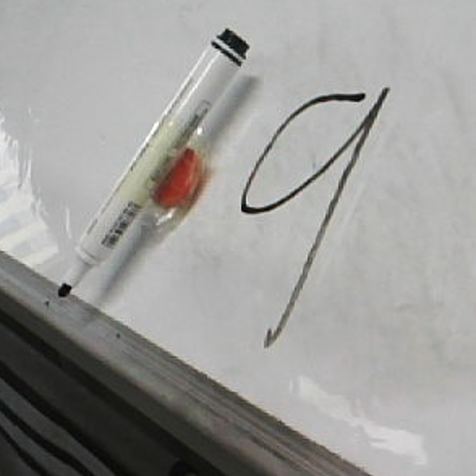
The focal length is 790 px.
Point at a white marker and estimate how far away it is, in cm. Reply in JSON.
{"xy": [222, 59], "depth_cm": 33.0}
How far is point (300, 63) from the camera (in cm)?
33.1
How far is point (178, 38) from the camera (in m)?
0.393
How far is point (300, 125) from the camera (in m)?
0.321
